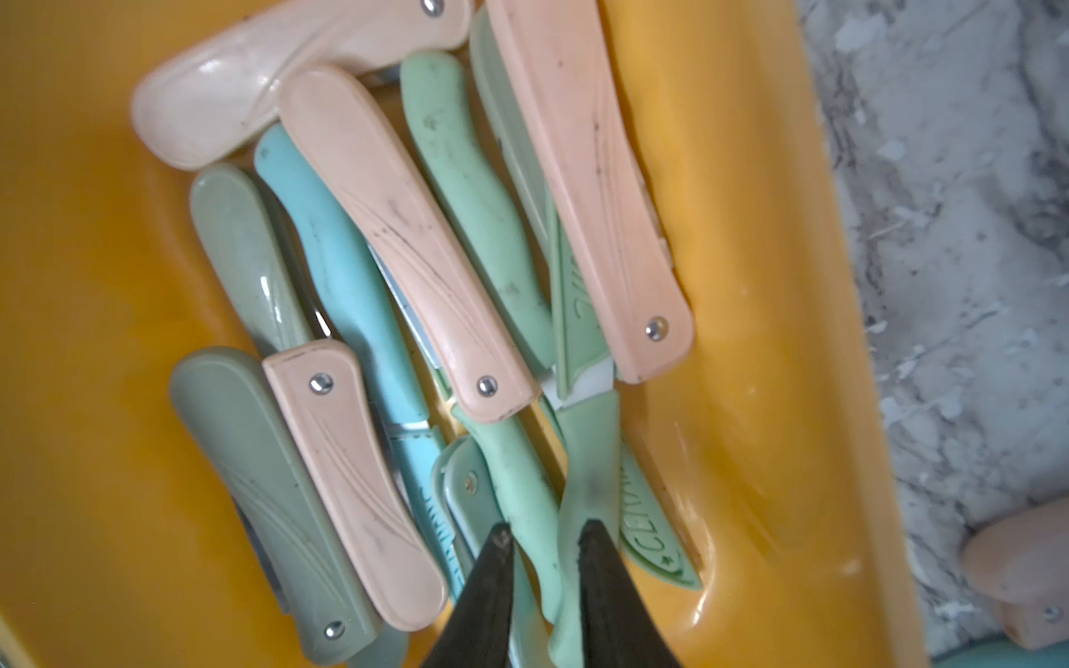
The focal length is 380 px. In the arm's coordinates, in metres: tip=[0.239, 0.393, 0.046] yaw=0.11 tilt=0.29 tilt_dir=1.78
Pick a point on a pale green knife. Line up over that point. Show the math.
Pale green knife: pixel (524, 479)
Spot straight below the gripper: (541, 504)
Error right in the image ≈ -0.005 m
Error up in the image ≈ 0.007 m
Image right, in the arm's axes = (cos(yaw), sin(yaw)) = (cos(0.11), sin(0.11)) = (0.994, 0.110)
Image up, in the arm's axes = (-sin(yaw), cos(yaw)) = (-0.110, 0.994)
Move = error right × image right + error up × image up = -0.005 × (0.994, 0.110) + 0.007 × (-0.110, 0.994) = (-0.006, 0.006) m
Target = tip + move = (0.239, 0.393) + (-0.006, 0.006) = (0.233, 0.399) m
Length of the move = √((-0.006)² + 0.006²) = 0.008 m
Lined up to begin with (within 0.02 m)? 0.008 < 0.02, so yes
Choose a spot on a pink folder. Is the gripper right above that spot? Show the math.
Pink folder: pixel (406, 242)
Spot straight below the gripper: (541, 504)
Error right in the image ≈ -0.036 m
Error up in the image ≈ 0.070 m
Image right, in the arm's axes = (cos(yaw), sin(yaw)) = (cos(0.11), sin(0.11)) = (0.994, 0.110)
Image up, in the arm's axes = (-sin(yaw), cos(yaw)) = (-0.110, 0.994)
Move = error right × image right + error up × image up = -0.036 × (0.994, 0.110) + 0.070 × (-0.110, 0.994) = (-0.043, 0.066) m
Target = tip + move = (0.239, 0.393) + (-0.043, 0.066) = (0.196, 0.459) m
Length of the move = √((-0.043)² + 0.066²) = 0.079 m
Lined up (within 0.02 m)? 0.079 ≥ 0.02, so no
